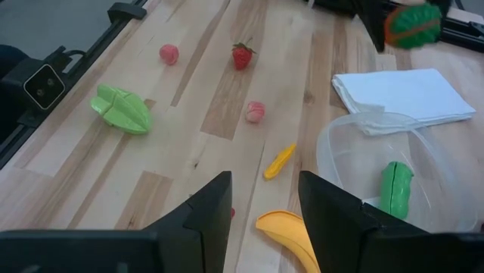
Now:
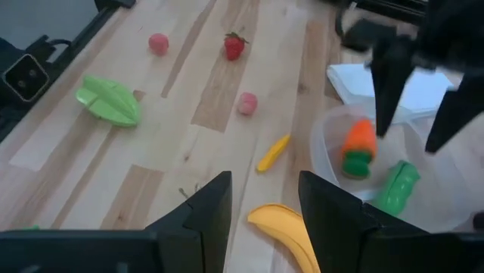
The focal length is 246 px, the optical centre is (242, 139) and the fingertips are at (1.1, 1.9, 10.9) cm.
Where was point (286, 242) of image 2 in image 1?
[293, 248]
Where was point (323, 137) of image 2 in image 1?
[329, 145]
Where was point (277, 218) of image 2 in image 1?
[284, 224]
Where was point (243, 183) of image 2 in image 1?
[251, 191]
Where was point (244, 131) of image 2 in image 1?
[252, 139]
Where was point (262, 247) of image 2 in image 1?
[270, 253]
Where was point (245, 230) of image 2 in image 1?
[253, 236]
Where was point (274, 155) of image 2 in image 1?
[280, 163]
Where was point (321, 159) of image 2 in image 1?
[328, 166]
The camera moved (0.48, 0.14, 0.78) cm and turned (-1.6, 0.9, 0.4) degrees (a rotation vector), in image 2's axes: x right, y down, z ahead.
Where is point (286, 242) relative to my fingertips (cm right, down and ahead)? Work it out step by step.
Same point in image 1: (293, 248)
Lens distortion: small
Corrected for the turn = (293, 248) rotated by (1.6, -0.9, -0.4) degrees = (289, 239)
Parallax in x = 289 - 286 = 3 px, too small to triangulate
Depth ≈ 24.7 cm
Right of the camera = (x - centre x) * depth / focal length = (286 - 242) * 24.7 / 246 = 4.4 cm
Down from the camera = (y - centre y) * depth / focal length = (242 - 139) * 24.7 / 246 = 10.3 cm
Offset = (right, down, depth) - fingertips = (4.4, 10.3, 24.7) - (1.1, 1.9, 10.9) = (3.3, 8.4, 13.8) cm
Is that point where the fingertips would close? no
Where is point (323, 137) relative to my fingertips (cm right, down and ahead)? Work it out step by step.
Same point in image 1: (329, 145)
Lens distortion: small
Corrected for the turn = (329, 145) rotated by (1.6, -0.9, -0.4) degrees = (325, 138)
Parallax in x = 325 - 323 = 2 px, too small to triangulate
Depth ≈ 28.8 cm
Right of the camera = (x - centre x) * depth / focal length = (323 - 242) * 28.8 / 246 = 9.5 cm
Down from the camera = (y - centre y) * depth / focal length = (137 - 139) * 28.8 / 246 = -0.2 cm
Offset = (right, down, depth) - fingertips = (9.5, -0.2, 28.8) - (1.1, 1.9, 10.9) = (8.4, -2.1, 17.9) cm
Is that point where the fingertips would close? no
